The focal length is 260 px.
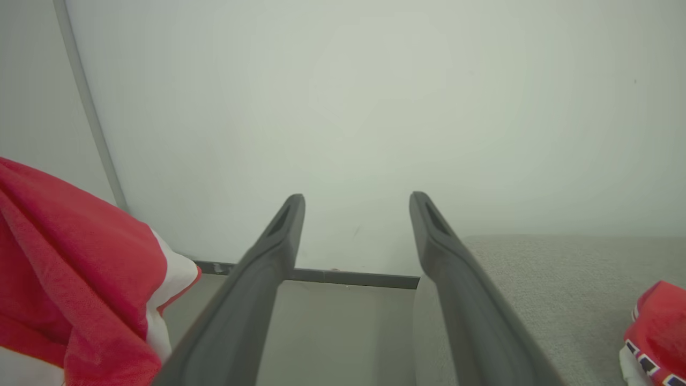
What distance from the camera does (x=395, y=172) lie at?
0.698 metres

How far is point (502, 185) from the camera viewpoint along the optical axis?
26.42 inches

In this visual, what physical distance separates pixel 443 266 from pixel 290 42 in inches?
26.04

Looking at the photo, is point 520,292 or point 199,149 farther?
point 199,149

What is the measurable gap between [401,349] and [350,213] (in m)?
0.367

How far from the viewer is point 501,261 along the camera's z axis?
38.7 centimetres

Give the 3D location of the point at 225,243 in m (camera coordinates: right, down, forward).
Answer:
(-0.381, 0.170, 0.875)

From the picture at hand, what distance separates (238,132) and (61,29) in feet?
1.768

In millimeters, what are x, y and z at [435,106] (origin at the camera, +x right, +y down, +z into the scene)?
(221, -200, 618)

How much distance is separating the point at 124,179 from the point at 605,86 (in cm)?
130.4

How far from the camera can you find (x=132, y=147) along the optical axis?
2.563ft

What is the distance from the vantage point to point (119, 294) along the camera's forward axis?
0.653 feet

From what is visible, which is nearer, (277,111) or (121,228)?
(121,228)

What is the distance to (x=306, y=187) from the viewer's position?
75.0cm

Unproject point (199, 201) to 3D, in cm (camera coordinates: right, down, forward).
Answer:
(-44.3, 2.8, 82.4)

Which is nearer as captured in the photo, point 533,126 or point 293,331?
point 533,126

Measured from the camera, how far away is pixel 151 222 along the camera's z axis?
87.7cm

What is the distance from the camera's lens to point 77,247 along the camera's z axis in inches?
7.23

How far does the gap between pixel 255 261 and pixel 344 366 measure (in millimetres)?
656

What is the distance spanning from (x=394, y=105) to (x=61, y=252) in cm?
60.9

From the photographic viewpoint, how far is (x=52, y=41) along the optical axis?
0.637 metres

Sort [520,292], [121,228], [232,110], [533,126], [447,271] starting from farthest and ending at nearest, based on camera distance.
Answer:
[232,110] → [533,126] → [520,292] → [121,228] → [447,271]

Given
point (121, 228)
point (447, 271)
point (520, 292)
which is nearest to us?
point (447, 271)
